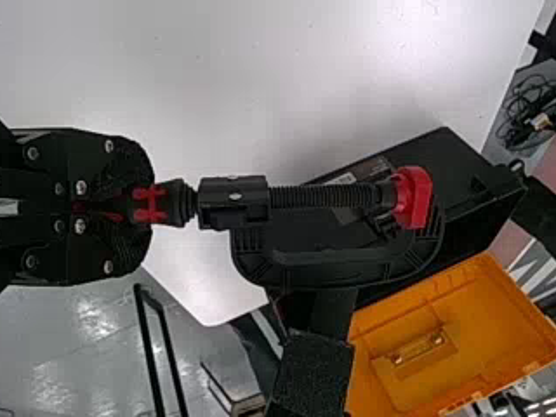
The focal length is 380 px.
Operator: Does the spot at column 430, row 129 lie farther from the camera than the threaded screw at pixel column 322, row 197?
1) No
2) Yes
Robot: 2) Yes
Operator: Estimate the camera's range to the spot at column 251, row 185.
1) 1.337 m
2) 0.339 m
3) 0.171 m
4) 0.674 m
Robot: 3) 0.171 m
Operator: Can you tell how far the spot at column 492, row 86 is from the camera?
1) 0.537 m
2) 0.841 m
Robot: 1) 0.537 m
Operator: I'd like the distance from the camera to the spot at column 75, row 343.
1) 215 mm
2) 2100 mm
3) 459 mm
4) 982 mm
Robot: 2) 2100 mm
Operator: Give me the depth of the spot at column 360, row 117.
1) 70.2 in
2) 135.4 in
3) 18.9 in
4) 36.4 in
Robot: 3) 18.9 in
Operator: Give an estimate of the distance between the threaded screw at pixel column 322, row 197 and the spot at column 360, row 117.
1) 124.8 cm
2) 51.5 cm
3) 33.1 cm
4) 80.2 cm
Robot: 3) 33.1 cm
